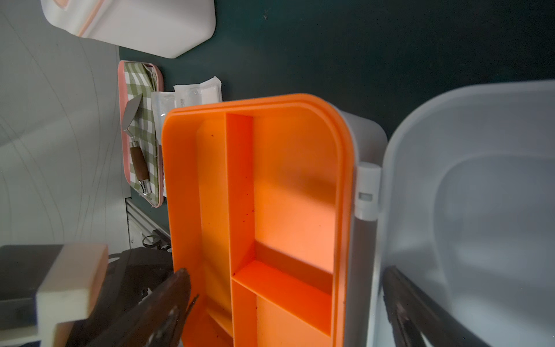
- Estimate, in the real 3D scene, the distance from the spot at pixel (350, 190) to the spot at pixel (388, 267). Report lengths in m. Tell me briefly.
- I get 0.042 m.
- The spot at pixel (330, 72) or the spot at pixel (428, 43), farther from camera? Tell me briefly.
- My answer is the spot at pixel (330, 72).
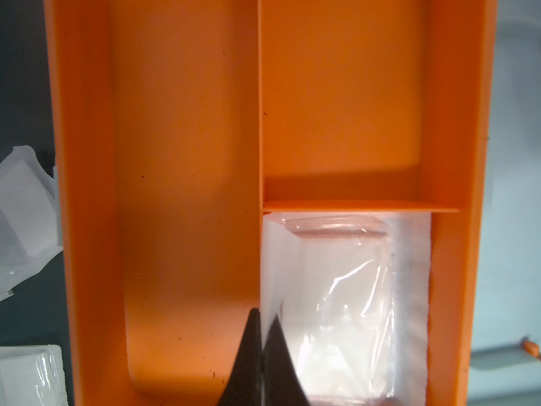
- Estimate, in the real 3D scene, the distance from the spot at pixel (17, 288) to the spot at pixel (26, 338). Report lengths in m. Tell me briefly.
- I get 0.049 m.
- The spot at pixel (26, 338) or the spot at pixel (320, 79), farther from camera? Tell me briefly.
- My answer is the spot at pixel (26, 338).
